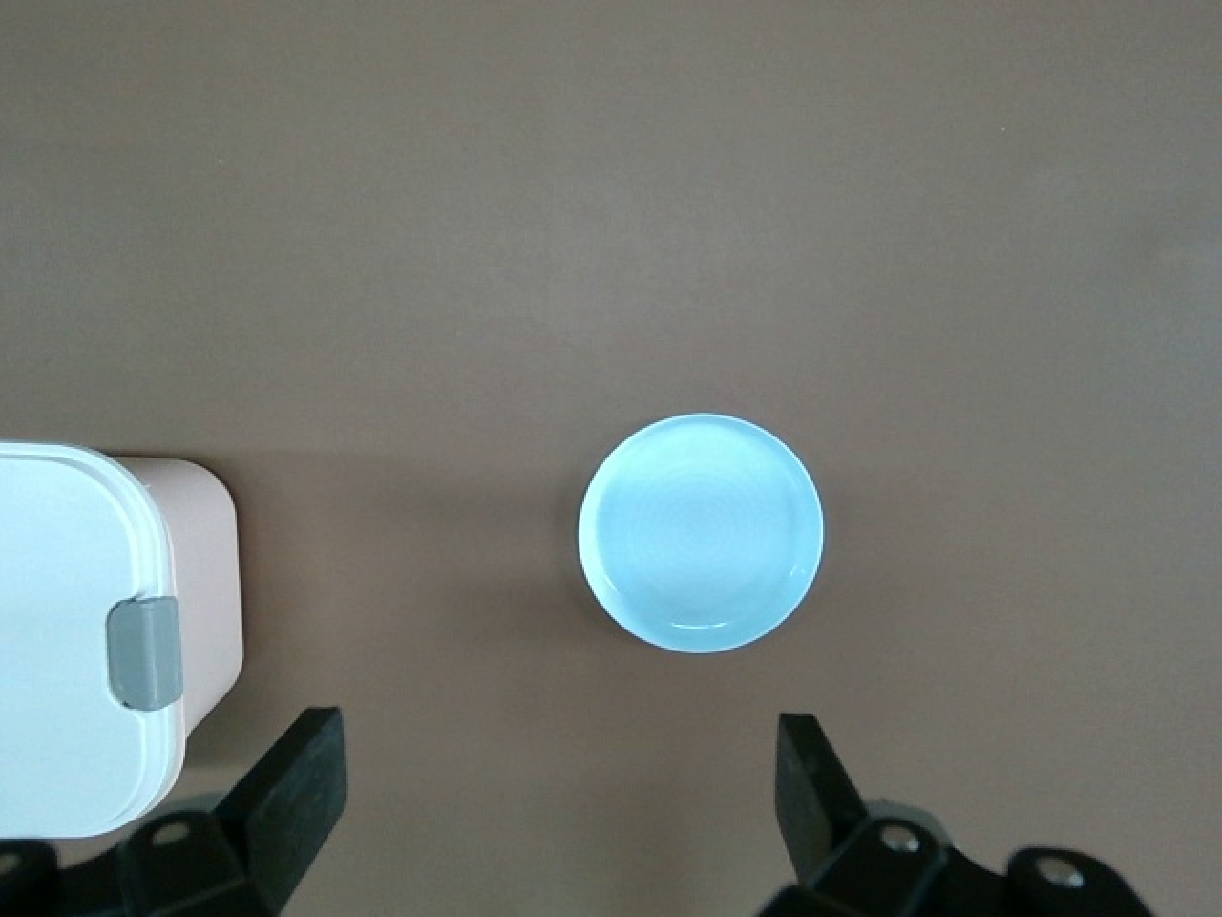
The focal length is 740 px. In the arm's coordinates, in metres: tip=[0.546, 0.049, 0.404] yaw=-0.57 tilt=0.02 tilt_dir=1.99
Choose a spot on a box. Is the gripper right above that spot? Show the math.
Box: at (84, 631)
Where the gripper would land: (603, 484)
Error right in the picture ≈ -0.302 m
Error up in the picture ≈ -0.066 m
Picture right, in the arm's axes = (cos(yaw), sin(yaw)) = (cos(-0.57), sin(-0.57)) = (0.842, -0.540)
Picture up, in the arm's axes = (-sin(yaw), cos(yaw)) = (0.540, 0.842)
Move = error right × picture right + error up × picture up = -0.302 × (0.842, -0.540) + (-0.066) × (0.540, 0.842) = (-0.290, 0.108) m
Goal = tip + move = (0.546, 0.049) + (-0.290, 0.108) = (0.256, 0.157) m
Length of the move = √((-0.290)² + 0.108²) = 0.309 m
Lined up (within 0.02 m)? 0.309 ≥ 0.02, so no
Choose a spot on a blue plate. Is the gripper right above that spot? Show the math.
Blue plate: at (699, 532)
Where the gripper would land: (603, 484)
Error right in the picture ≈ 0.074 m
Error up in the picture ≈ -0.039 m
Picture right, in the arm's axes = (cos(yaw), sin(yaw)) = (cos(-0.57), sin(-0.57)) = (0.842, -0.540)
Picture up, in the arm's axes = (-sin(yaw), cos(yaw)) = (0.540, 0.842)
Move = error right × picture right + error up × picture up = 0.074 × (0.842, -0.540) + (-0.039) × (0.540, 0.842) = (0.041, -0.073) m
Goal = tip + move = (0.546, 0.049) + (0.041, -0.073) = (0.587, -0.024) m
Length of the move = √(0.041² + (-0.073)²) = 0.084 m
Lined up (within 0.02 m)? 0.084 ≥ 0.02, so no
